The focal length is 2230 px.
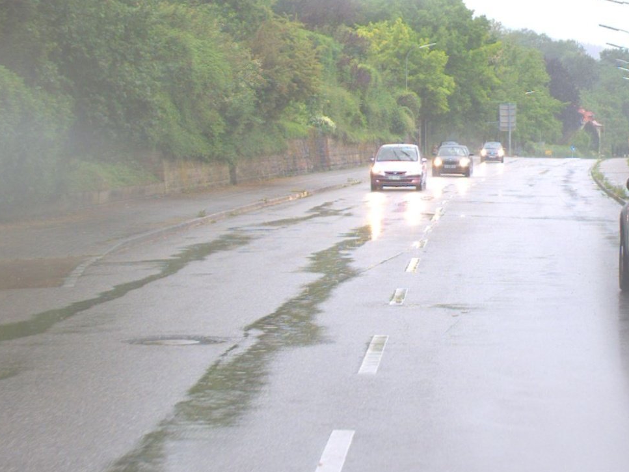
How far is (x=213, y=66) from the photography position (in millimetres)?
60959

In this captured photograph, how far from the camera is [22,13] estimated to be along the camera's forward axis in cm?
3874

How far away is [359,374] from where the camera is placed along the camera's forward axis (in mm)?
14760

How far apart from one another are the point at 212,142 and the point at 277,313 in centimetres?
4087

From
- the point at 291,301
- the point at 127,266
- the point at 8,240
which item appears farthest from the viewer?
the point at 8,240

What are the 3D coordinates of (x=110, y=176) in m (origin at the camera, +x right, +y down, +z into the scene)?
(-4.55, -1.32, 50.14)

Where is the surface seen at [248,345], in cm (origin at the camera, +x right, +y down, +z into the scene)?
(-50, 83, 1726)

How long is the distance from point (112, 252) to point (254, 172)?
40.8m

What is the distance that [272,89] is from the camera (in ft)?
233

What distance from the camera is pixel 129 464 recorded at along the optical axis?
1069 cm

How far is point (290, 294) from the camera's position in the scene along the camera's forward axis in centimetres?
2296

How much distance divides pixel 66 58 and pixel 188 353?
25.1 metres

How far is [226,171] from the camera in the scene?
65.9m

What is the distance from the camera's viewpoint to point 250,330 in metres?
18.5

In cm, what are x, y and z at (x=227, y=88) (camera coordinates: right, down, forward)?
(-242, -410, 6233)

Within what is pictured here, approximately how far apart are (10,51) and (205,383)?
2533 centimetres

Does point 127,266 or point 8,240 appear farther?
point 8,240

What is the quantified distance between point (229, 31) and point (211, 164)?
433 centimetres

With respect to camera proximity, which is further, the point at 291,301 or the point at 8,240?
the point at 8,240

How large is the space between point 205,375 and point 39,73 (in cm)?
2581

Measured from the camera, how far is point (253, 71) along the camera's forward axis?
68936 mm

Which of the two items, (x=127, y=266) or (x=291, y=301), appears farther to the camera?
(x=127, y=266)

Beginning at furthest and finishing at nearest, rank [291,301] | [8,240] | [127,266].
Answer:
[8,240]
[127,266]
[291,301]
